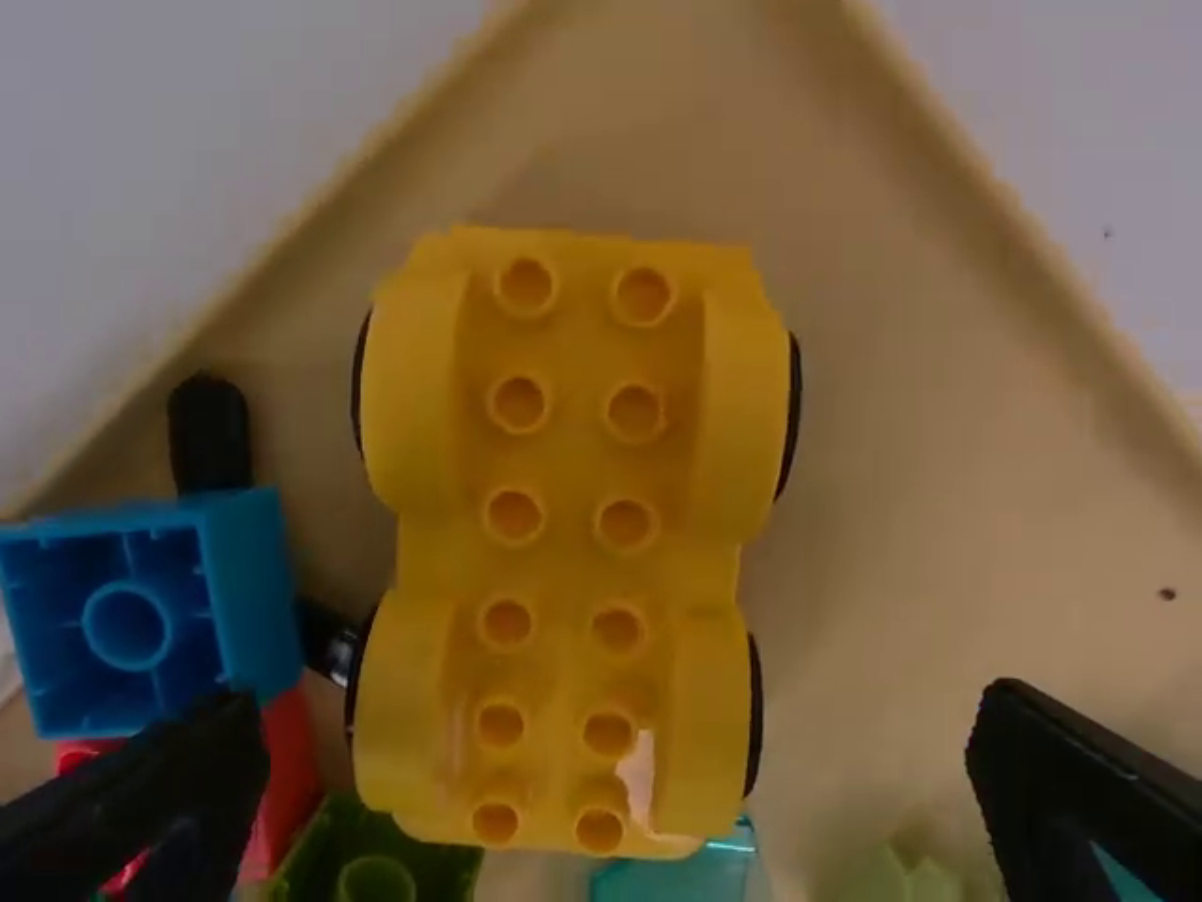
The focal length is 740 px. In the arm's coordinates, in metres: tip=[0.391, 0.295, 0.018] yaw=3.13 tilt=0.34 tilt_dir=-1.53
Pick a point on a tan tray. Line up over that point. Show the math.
Tan tray: pixel (902, 435)
Where the gripper would land: (622, 693)
Error right in the picture ≈ 0.049 m
Error up in the picture ≈ 0.035 m
Picture right, in the arm's axes = (cos(yaw), sin(yaw)) = (cos(3.13), sin(3.13)) = (-1.000, 0.012)
Picture up, in the arm's axes = (-sin(yaw), cos(yaw)) = (-0.012, -1.000)
Move = error right × picture right + error up × picture up = 0.049 × (-1.000, 0.012) + 0.035 × (-0.012, -1.000) = (-0.049, -0.034) m
Goal = tip + move = (0.391, 0.295) + (-0.049, -0.034) = (0.342, 0.261) m
Length of the move = √((-0.049)² + (-0.034)²) = 0.060 m
Lined up before moving (within 0.02 m)? 0.060 ≥ 0.02, so no
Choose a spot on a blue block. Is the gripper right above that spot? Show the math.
Blue block: pixel (243, 566)
Where the gripper would land: (622, 693)
Error right in the picture ≈ -0.057 m
Error up in the picture ≈ 0.016 m
Picture right, in the arm's axes = (cos(yaw), sin(yaw)) = (cos(3.13), sin(3.13)) = (-1.000, 0.012)
Picture up, in the arm's axes = (-sin(yaw), cos(yaw)) = (-0.012, -1.000)
Move = error right × picture right + error up × picture up = -0.057 × (-1.000, 0.012) + 0.016 × (-0.012, -1.000) = (0.057, -0.017) m
Goal = tip + move = (0.391, 0.295) + (0.057, -0.017) = (0.448, 0.278) m
Length of the move = √(0.057² + (-0.017)²) = 0.059 m
Lined up (within 0.02 m)? 0.059 ≥ 0.02, so no
